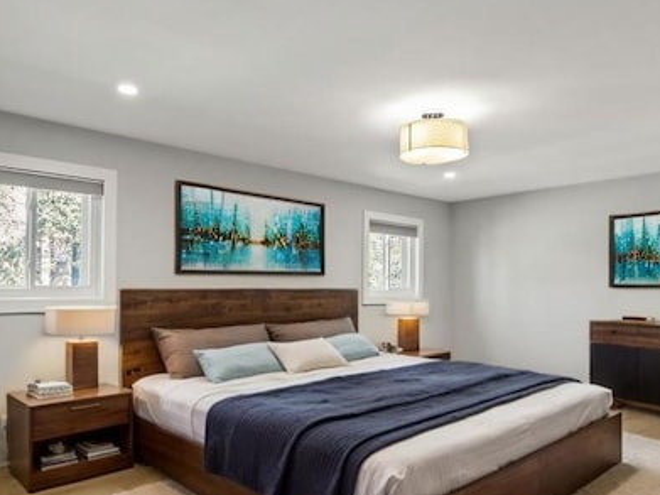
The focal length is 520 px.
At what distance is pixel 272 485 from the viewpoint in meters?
2.36

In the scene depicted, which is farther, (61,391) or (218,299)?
(218,299)

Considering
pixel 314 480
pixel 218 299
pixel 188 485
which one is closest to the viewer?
pixel 314 480

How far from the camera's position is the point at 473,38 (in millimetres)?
2468

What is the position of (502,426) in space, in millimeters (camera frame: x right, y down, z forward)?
(895, 931, 2591)

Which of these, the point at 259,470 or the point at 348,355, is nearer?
the point at 259,470

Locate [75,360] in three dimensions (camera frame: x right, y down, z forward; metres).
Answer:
(-1.75, 0.79, 3.57)

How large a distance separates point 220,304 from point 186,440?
1.63m

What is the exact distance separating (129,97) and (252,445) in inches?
88.5

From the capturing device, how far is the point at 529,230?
6190mm

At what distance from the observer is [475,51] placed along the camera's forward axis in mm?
2602

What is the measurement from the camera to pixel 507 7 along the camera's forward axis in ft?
7.25

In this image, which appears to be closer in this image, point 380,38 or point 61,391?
point 380,38

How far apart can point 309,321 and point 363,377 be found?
1522 millimetres

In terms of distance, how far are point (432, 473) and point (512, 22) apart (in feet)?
6.60

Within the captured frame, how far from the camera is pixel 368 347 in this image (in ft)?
15.9

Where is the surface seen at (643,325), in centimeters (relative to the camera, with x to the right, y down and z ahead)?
(299, 74, 476)

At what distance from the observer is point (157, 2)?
2.25 meters

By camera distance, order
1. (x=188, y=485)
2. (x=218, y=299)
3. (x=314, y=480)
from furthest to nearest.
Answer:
1. (x=218, y=299)
2. (x=188, y=485)
3. (x=314, y=480)

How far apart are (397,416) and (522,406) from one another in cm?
86

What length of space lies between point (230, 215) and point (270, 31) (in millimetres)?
2501

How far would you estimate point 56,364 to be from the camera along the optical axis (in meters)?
3.75

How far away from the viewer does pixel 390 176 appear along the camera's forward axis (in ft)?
17.9
